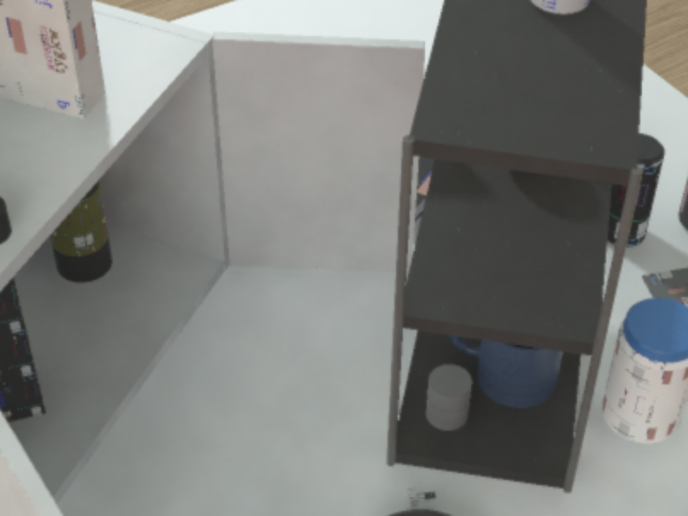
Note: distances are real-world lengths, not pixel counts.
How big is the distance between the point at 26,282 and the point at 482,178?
1.696ft

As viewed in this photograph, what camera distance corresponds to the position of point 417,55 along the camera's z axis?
127.9 cm

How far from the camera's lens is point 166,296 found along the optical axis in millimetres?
1436

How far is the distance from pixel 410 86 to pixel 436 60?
0.729ft

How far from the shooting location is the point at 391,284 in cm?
147.3

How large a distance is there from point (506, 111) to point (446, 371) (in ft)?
1.127

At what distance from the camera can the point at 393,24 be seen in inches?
72.27

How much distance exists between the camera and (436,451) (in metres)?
1.285

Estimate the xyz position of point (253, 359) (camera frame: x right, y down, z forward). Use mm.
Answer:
(-95, 107, 1392)

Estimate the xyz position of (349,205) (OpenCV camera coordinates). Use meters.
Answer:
(0.006, -0.056, 1.419)

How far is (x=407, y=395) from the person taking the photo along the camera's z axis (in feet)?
4.384

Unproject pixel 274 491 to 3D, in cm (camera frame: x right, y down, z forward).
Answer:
(-6.7, 22.5, 127.1)

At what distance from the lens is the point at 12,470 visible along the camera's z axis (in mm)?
913

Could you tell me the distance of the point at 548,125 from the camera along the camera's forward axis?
40.31 inches

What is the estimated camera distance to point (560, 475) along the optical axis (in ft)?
4.148
